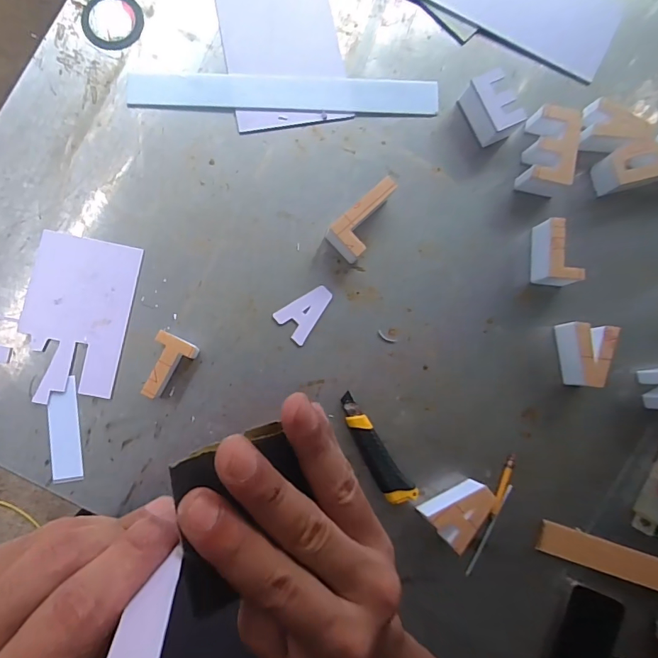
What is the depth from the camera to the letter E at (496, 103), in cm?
63.1
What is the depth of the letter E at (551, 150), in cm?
62.6
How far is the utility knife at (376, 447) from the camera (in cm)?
58.7
